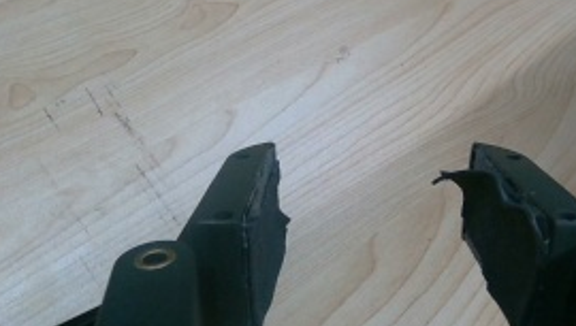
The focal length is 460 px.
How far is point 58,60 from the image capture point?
0.811ft

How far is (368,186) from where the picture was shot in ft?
0.768

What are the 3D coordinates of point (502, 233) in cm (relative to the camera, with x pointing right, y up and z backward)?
(4.3, -1.4, -8.8)

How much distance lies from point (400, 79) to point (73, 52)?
0.176 meters

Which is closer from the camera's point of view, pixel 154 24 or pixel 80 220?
pixel 80 220

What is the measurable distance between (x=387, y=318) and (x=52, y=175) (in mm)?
162

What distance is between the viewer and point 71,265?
7.82 inches

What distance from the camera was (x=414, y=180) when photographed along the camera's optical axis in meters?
0.240

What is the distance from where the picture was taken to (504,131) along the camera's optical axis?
0.869 ft

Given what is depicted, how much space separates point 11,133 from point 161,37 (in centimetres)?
8.8

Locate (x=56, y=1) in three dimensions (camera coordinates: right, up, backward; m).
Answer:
(-0.122, 0.086, -0.266)

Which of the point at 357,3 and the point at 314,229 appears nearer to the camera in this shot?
the point at 314,229

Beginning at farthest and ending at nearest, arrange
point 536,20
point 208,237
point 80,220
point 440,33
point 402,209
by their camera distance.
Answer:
point 536,20 → point 440,33 → point 402,209 → point 80,220 → point 208,237

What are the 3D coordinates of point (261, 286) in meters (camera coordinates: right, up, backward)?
(-0.005, -0.023, -0.088)

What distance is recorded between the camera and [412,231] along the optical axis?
225 mm

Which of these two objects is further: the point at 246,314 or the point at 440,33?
the point at 440,33

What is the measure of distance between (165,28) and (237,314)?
21.7 cm

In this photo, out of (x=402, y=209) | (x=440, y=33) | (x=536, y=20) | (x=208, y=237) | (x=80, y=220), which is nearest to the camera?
(x=208, y=237)

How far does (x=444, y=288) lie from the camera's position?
0.212 metres

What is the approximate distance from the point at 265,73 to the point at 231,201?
18.2 cm

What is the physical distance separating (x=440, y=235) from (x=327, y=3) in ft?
0.530

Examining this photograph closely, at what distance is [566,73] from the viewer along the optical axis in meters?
0.296

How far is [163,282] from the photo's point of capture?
71 millimetres
